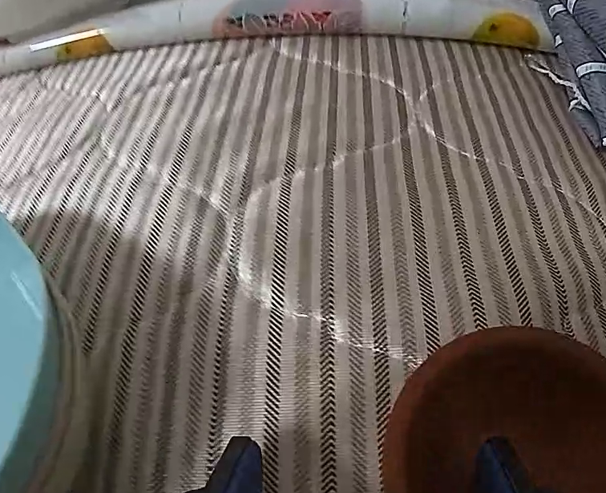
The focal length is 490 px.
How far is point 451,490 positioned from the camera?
10.2 cm

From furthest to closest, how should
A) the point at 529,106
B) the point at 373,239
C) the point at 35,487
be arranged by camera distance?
the point at 529,106 > the point at 373,239 > the point at 35,487

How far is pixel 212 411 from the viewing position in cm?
13.5

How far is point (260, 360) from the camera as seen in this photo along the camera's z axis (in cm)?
14.4

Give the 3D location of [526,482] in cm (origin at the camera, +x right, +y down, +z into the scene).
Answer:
(4.4, 4.7, 8.3)

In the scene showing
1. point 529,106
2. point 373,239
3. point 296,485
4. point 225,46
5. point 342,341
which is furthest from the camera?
point 225,46

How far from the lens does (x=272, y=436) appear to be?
0.423 feet

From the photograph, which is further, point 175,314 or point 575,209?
point 575,209

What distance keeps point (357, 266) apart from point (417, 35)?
168mm

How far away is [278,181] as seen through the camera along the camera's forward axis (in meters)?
0.192

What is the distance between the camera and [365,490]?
118mm

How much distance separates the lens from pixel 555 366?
0.111 metres

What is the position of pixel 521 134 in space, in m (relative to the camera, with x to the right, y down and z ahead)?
(0.099, -0.055, 0.209)

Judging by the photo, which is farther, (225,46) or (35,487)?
(225,46)

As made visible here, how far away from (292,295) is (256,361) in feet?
0.082

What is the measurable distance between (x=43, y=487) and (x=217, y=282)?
0.088m

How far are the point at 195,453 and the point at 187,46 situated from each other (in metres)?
0.228

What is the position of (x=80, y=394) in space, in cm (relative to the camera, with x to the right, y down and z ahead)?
(-5.8, 3.5, 11.3)

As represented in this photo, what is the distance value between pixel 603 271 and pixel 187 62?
9.05 inches

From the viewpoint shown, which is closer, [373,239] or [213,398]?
[213,398]

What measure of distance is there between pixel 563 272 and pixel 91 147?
0.688 feet

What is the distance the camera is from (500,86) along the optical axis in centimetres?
23.4

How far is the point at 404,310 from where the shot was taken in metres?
0.152
